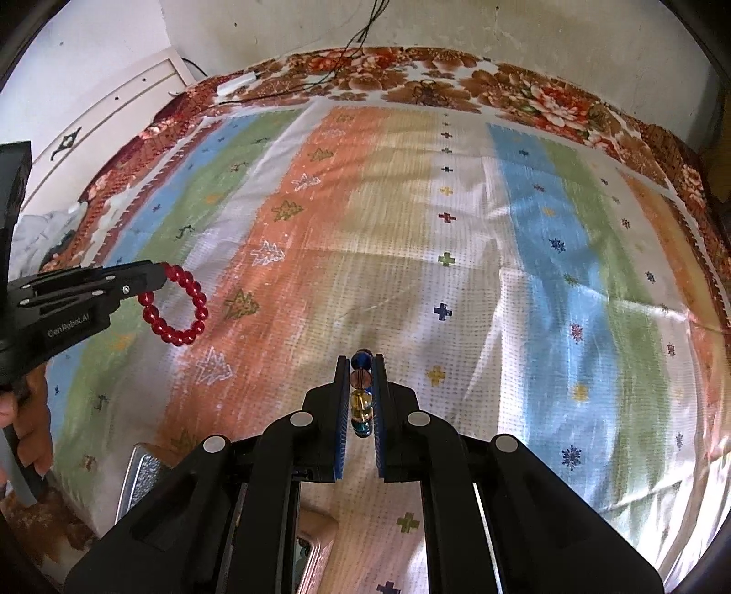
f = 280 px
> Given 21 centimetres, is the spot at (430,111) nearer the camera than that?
No.
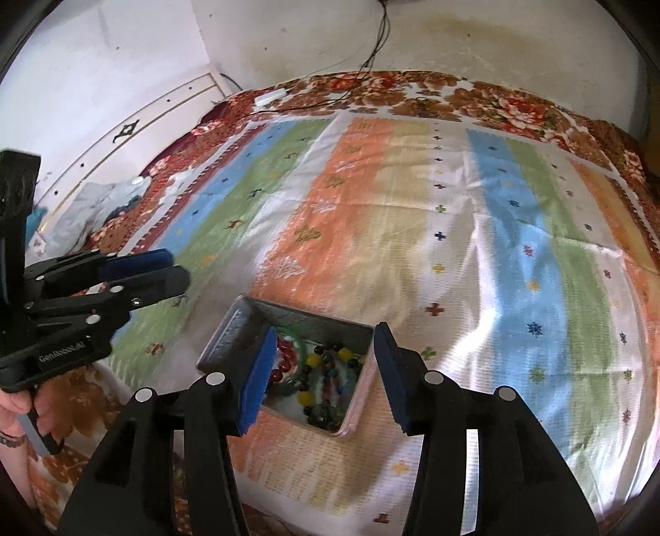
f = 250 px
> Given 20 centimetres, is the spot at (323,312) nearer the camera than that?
No.
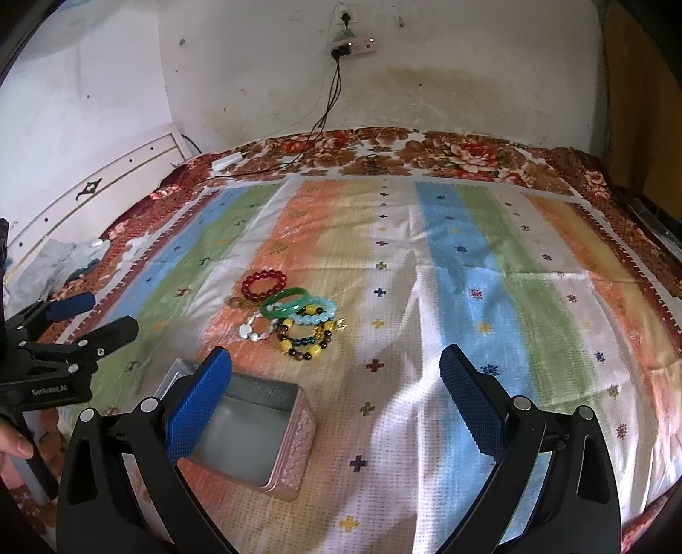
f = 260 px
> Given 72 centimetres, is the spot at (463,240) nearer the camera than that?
Yes.
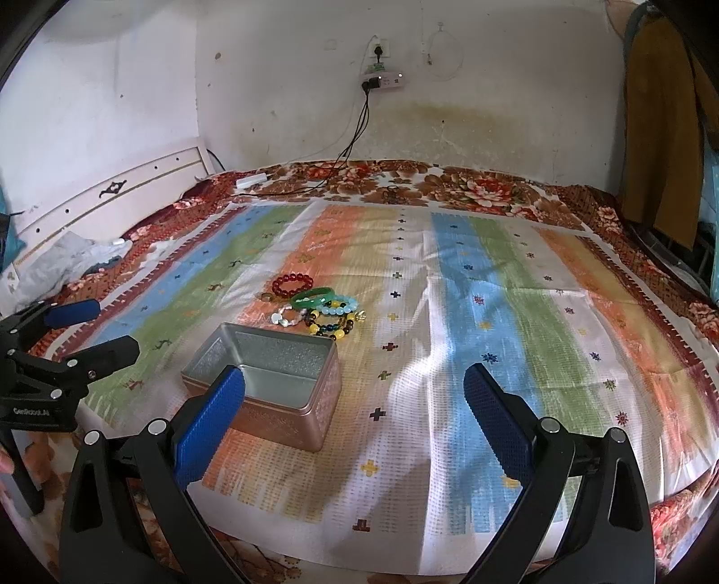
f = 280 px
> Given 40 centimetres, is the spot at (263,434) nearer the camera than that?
Yes.
